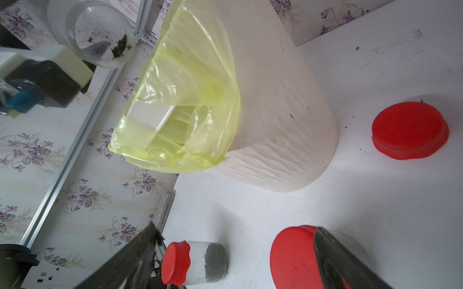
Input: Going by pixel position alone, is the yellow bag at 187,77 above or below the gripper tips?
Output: The yellow bag at 187,77 appears above the gripper tips in the image.
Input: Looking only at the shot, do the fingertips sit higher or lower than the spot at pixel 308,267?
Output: In the shot, the fingertips appear higher than the spot at pixel 308,267.
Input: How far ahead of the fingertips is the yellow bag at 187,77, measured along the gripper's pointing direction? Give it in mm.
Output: Roughly 60 mm ahead of the tips.
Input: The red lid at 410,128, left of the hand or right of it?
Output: Right.
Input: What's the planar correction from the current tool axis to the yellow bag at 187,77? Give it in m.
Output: The gripper should go 0.034 m to the left and 0.076 m up.
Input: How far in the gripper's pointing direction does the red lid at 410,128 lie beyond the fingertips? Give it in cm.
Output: 13.2 cm.
